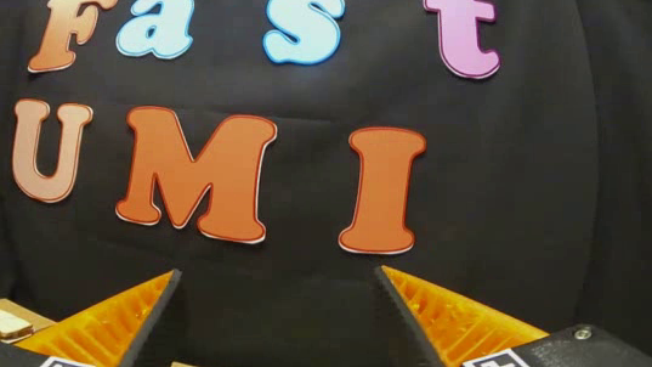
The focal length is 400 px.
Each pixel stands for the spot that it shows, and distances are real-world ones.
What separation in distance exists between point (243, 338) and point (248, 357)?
2.48 inches

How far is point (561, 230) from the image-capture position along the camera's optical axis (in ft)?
2.56

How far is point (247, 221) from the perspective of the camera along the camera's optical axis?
2.580 ft

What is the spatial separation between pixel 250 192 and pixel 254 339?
38.5 centimetres

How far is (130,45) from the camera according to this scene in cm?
79.3

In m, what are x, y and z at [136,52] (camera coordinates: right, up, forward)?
(-0.445, 0.335, 0.791)

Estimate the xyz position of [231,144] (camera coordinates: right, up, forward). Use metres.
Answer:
(-0.193, 0.089, 0.780)

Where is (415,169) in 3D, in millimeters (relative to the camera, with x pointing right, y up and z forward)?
(184, 27, 789)

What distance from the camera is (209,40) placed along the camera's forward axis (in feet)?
2.62

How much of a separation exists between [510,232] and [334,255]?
1.261 ft

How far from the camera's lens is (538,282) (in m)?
0.78

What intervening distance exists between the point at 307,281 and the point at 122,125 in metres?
0.56

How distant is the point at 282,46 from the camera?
788 millimetres

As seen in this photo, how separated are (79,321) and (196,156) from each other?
0.72m

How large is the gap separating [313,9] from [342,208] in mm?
501

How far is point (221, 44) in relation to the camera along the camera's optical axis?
795 millimetres

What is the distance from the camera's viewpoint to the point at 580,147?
0.78m

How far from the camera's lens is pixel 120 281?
80.8cm
